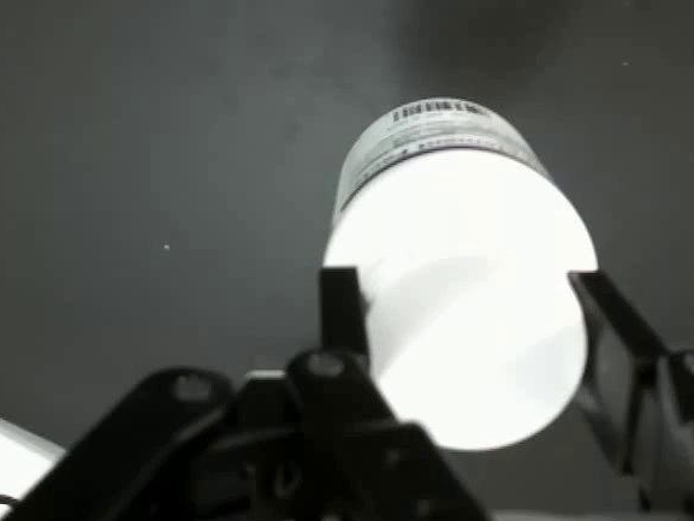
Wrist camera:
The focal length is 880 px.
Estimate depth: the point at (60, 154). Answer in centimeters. 37.9 centimeters
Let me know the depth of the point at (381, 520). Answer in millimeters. 89 millimeters
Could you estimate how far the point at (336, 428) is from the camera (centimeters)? 10.6 centimeters
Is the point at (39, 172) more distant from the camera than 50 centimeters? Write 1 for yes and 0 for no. 0
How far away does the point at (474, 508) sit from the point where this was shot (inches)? 3.6 inches
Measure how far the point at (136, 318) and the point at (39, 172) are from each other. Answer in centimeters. 8.1 centimeters
